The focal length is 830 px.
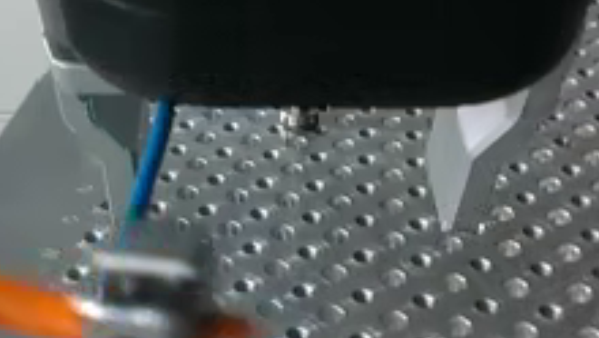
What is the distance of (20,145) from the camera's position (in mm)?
355

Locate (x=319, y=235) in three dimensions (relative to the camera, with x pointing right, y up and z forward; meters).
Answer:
(0.007, -0.025, 0.307)

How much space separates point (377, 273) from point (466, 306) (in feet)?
0.104

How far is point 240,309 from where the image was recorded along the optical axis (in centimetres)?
27.6

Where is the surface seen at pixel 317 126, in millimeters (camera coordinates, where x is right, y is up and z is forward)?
(8, 19, 368)

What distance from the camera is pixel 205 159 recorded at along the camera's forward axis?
1.140 ft

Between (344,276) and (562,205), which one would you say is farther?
(562,205)

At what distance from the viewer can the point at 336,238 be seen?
31.0cm

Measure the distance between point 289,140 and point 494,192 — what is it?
8.8 cm

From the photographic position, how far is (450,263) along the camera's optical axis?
297 mm

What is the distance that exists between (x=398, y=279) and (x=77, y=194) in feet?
0.430

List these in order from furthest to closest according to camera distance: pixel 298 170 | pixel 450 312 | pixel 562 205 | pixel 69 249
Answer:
pixel 298 170
pixel 562 205
pixel 69 249
pixel 450 312

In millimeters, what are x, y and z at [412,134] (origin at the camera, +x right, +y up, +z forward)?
(49, 15, 364)

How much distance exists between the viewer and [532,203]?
0.324m

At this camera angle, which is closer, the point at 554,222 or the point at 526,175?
the point at 554,222

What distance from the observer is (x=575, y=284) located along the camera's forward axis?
289 mm

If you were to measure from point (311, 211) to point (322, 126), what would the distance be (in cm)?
6.1

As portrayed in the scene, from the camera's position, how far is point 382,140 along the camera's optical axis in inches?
14.12

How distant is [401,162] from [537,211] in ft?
0.187

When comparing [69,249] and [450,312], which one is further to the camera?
[69,249]

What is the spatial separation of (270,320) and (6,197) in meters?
0.126

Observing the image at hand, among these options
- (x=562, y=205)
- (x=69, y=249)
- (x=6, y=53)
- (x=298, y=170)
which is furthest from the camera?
(x=6, y=53)

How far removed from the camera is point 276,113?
1.237 feet
